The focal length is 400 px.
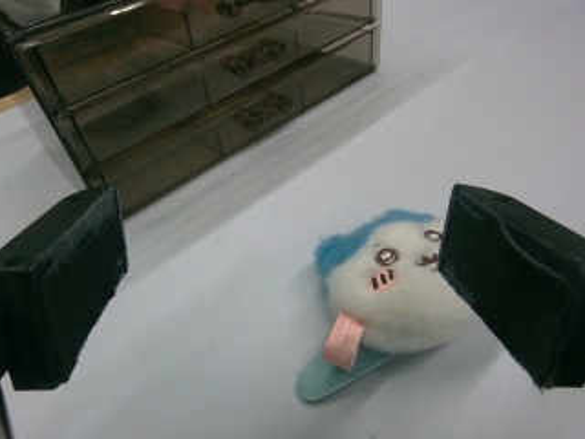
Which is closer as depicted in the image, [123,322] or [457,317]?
[457,317]

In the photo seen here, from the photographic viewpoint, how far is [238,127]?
0.247m

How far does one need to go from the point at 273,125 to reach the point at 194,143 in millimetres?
61

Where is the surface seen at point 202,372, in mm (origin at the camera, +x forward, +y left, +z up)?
(151, 35, -59)

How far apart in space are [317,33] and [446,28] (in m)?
0.176

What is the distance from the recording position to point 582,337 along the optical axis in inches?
2.75

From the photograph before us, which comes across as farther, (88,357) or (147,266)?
(147,266)

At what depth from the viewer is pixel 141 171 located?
0.213 meters

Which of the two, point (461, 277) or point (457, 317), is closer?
point (461, 277)

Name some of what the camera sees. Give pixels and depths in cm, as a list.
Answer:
- plush toy (390,293): 13.8 cm
- drawer box (198,83): 21.4 cm

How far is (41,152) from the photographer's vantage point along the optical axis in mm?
290

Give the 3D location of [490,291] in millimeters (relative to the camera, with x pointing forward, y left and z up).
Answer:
(86, -41, -15)

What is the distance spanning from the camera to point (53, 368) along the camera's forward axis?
0.216ft

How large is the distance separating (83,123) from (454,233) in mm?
168

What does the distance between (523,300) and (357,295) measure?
0.223 feet

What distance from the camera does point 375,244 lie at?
152mm

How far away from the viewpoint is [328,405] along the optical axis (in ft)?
0.457

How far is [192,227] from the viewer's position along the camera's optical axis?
212 mm
